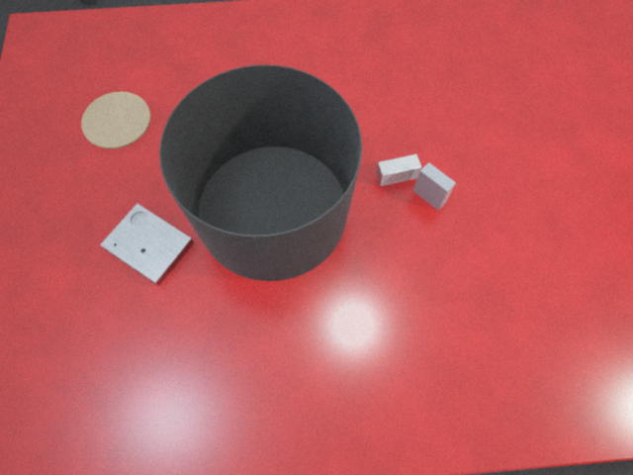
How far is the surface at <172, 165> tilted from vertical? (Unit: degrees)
2

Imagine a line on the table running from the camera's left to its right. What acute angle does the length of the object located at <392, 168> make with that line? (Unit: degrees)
14

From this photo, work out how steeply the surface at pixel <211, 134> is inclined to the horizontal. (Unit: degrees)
88

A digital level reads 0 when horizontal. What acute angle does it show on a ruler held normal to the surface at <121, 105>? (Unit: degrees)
90

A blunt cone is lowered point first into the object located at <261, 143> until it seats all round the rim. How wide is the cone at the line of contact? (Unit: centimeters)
22

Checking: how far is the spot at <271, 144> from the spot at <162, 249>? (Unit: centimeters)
22

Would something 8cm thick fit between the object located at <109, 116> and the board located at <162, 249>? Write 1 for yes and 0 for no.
1

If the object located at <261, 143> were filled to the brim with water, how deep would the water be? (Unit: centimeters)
16

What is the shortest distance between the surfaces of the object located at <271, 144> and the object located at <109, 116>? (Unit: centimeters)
13

